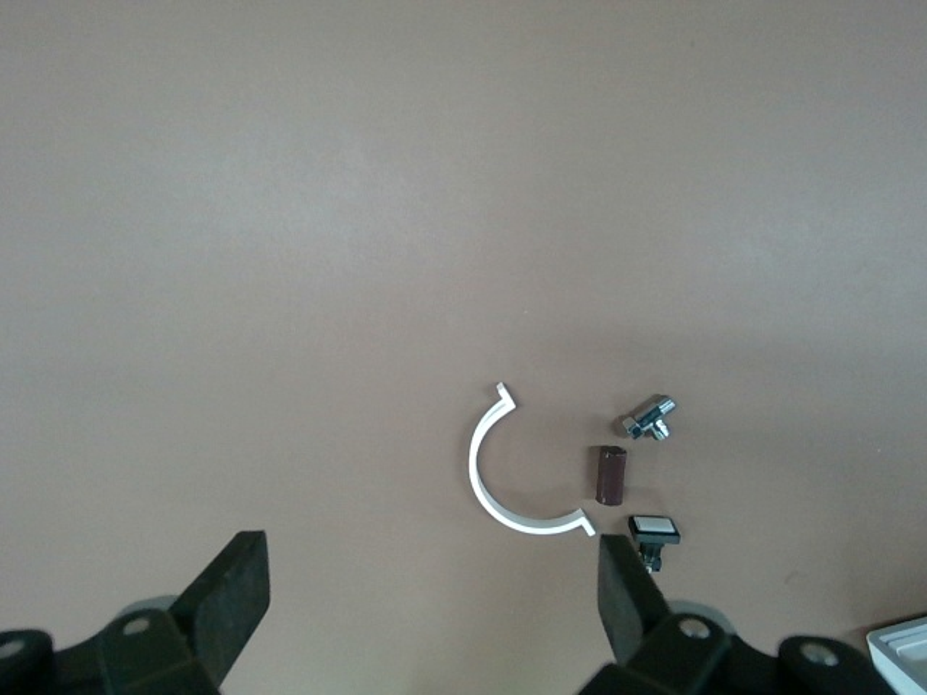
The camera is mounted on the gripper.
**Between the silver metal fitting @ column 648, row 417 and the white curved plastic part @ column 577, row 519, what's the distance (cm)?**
14.0 cm.

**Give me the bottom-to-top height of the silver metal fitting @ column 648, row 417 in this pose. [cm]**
2.1 cm.

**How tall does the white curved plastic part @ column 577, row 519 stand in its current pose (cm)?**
2.1 cm.

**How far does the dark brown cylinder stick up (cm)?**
2.6 cm.

